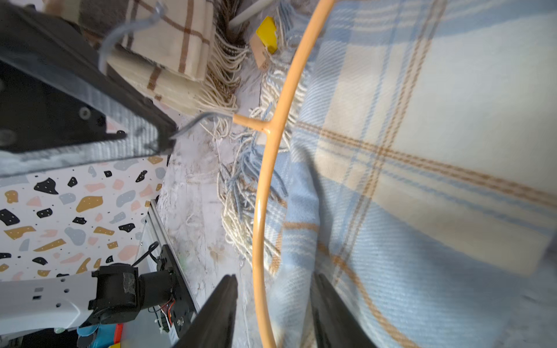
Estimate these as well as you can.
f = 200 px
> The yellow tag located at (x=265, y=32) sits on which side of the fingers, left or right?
left
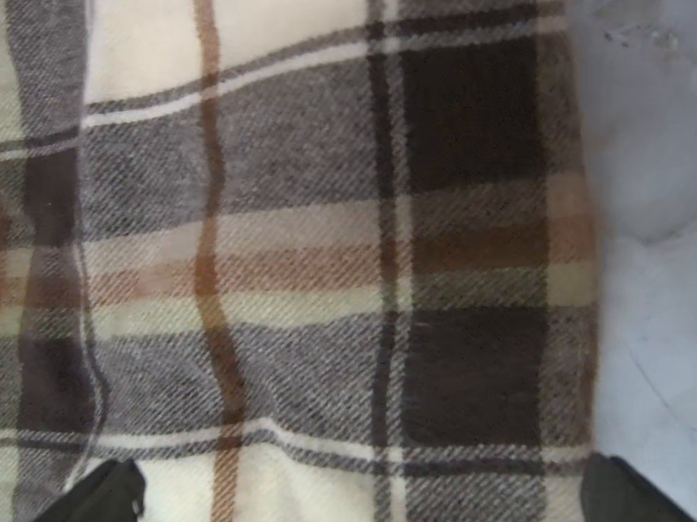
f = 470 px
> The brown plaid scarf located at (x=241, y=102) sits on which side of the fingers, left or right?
left
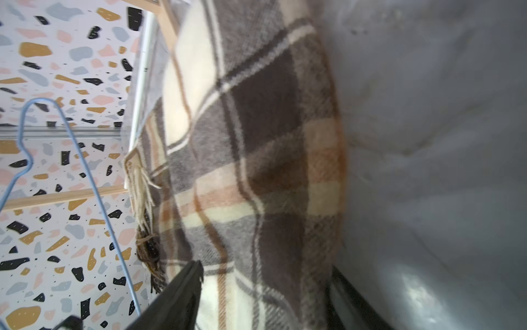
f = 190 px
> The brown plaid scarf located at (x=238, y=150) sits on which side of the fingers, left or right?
left
